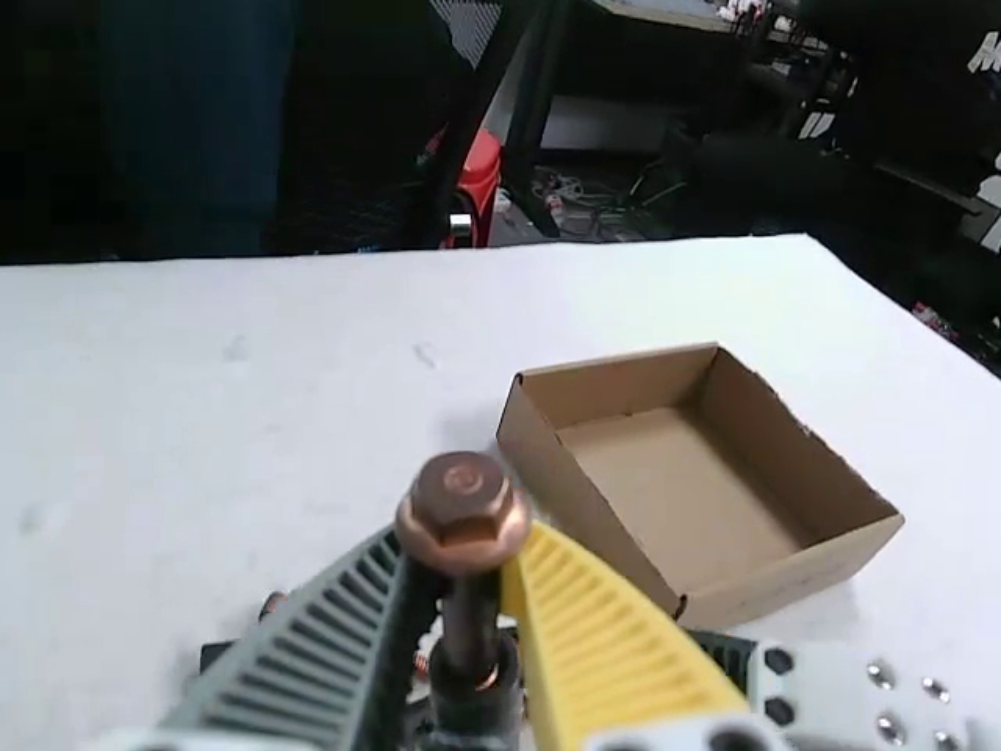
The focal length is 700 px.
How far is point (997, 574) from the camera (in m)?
0.398
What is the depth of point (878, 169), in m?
1.479
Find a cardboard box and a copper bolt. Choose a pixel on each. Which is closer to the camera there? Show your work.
Cardboard box: at (665, 460), depth ≈ 41.0 cm
Copper bolt: at (463, 520), depth ≈ 10.2 cm
Compare the depths: 10.2 < 41.0
Answer: copper bolt
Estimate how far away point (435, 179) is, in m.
0.744
